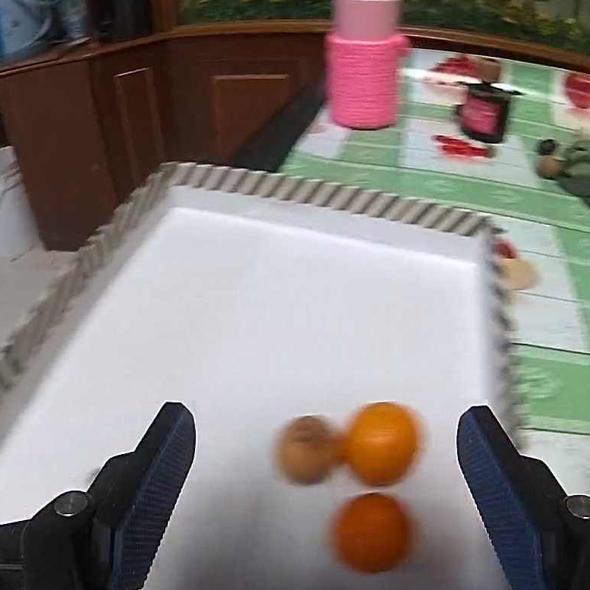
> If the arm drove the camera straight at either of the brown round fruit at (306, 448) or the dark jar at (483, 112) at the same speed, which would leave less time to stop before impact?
The brown round fruit.
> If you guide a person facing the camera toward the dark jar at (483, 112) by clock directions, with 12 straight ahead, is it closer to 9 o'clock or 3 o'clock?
9 o'clock.
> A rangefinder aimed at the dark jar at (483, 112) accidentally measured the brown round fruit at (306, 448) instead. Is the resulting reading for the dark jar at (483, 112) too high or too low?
Too low.
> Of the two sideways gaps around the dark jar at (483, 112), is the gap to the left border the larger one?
Yes.
